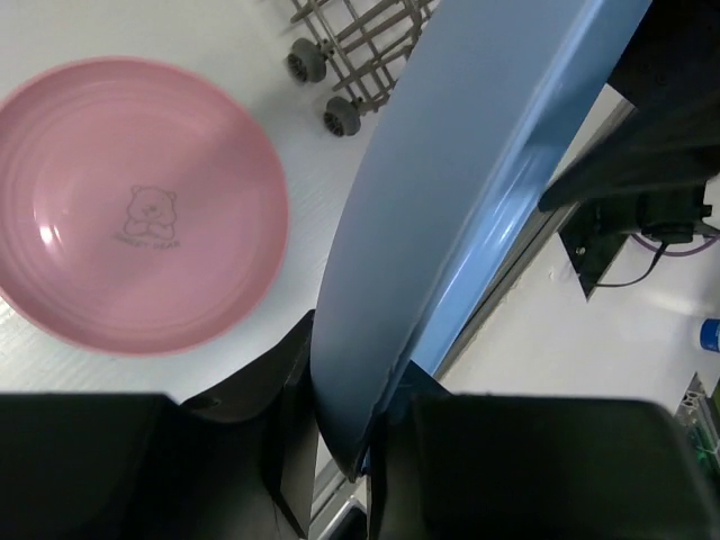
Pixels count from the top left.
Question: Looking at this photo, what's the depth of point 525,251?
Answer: 55.4 cm

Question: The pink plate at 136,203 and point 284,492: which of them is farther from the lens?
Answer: the pink plate at 136,203

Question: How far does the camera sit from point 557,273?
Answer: 58.4 cm

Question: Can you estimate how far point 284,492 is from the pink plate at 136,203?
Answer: 29.9 cm

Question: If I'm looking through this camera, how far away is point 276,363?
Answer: 9.7 cm

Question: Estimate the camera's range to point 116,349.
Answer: 28.8 cm

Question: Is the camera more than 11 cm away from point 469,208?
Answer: no

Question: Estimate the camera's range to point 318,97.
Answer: 39.0 cm

